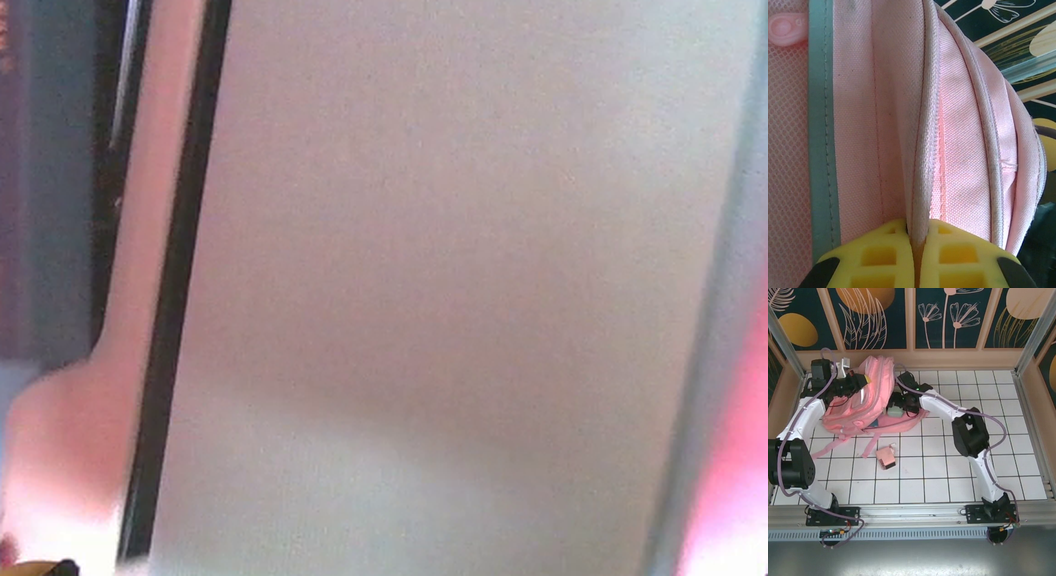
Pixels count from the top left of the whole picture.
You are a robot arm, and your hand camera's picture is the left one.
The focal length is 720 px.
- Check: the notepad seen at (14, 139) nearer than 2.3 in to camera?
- nope
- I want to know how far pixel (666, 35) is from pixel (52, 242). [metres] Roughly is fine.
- 0.09 m
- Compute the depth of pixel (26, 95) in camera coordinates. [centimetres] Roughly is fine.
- 11 cm
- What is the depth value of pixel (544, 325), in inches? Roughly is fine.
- 3 in
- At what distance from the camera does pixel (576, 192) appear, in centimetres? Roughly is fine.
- 8 cm
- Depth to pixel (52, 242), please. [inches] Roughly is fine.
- 5 in
